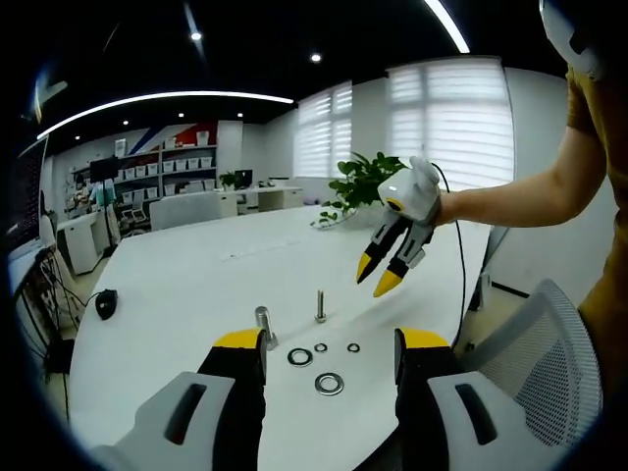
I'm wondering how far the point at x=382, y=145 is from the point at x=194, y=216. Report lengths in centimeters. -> approx. 245.8 cm
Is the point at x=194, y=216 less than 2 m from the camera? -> yep
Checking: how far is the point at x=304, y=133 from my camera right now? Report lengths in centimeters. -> approx. 386.1 cm
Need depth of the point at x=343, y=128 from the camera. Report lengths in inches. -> approx. 119.4 in
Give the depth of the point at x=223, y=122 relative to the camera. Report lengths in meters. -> approx. 4.454 m
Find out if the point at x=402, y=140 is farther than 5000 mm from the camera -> nope
